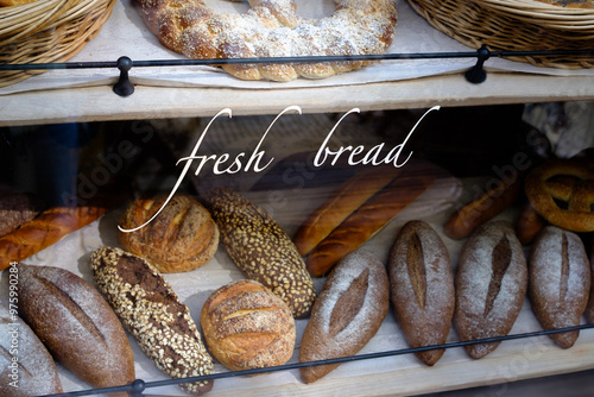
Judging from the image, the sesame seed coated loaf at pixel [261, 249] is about 24cm long.
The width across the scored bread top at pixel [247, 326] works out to 14cm.
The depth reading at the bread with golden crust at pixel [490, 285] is 136cm.
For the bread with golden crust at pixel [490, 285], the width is 11cm.
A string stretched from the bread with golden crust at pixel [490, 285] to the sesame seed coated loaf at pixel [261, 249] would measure 37cm.
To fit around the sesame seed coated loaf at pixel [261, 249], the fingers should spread 9cm.
